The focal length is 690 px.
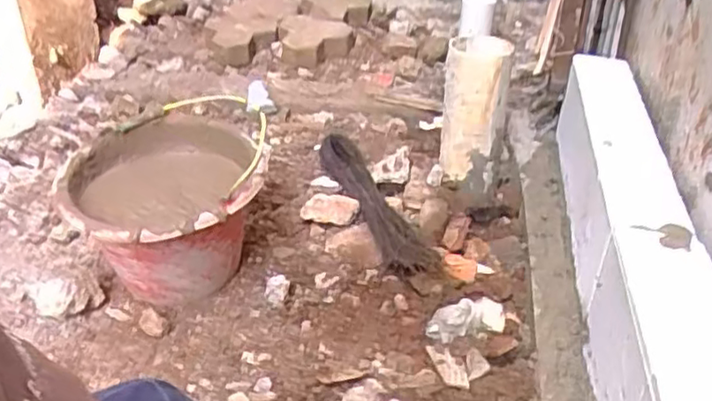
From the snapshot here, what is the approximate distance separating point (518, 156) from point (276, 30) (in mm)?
900

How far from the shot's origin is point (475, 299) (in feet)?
3.671

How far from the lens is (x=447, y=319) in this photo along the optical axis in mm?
1064

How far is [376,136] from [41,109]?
843 millimetres

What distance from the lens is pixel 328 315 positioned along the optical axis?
106.5 cm

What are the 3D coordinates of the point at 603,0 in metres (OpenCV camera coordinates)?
(0.507, -0.409, 1.401)

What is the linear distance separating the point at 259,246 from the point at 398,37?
42.02 inches

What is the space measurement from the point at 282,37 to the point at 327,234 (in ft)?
3.366

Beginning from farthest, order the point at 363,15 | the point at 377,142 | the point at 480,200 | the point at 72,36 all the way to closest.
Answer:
the point at 363,15 → the point at 72,36 → the point at 377,142 → the point at 480,200

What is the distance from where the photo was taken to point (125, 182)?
3.620 ft

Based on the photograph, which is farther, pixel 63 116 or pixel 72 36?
pixel 72 36

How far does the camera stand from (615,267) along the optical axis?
0.876 m

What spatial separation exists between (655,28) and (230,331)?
0.906 metres

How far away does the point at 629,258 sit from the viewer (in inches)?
32.69

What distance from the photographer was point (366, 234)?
4.018 ft

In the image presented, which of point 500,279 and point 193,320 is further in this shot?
point 500,279

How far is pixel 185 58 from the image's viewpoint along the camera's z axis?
2014mm

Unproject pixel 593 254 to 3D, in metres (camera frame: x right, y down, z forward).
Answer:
(0.333, 0.076, 0.963)

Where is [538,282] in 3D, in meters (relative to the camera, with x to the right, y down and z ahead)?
(0.308, 0.138, 1.159)

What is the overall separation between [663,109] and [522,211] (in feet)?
1.067

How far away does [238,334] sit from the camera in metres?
1.012

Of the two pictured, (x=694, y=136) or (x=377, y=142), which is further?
(x=377, y=142)

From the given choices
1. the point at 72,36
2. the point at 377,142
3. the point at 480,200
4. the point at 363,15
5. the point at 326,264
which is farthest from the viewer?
the point at 363,15
